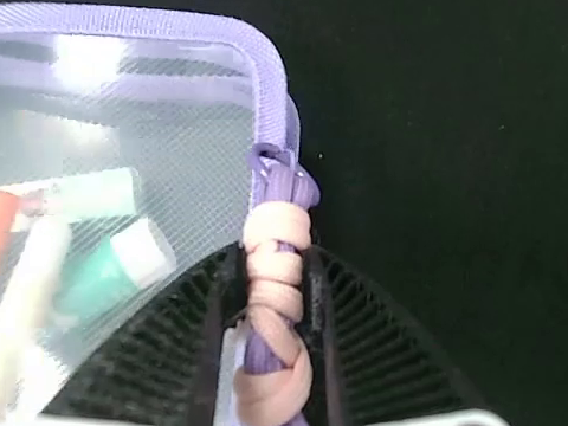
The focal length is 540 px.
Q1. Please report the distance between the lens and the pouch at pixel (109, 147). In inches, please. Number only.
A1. 7.4

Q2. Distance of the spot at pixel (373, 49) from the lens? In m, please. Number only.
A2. 0.218

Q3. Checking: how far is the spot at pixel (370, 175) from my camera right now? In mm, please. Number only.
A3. 209

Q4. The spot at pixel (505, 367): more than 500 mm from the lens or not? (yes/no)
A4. No.

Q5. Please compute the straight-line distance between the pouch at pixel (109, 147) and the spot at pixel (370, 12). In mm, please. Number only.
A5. 119

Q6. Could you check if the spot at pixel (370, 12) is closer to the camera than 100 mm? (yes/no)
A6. No.

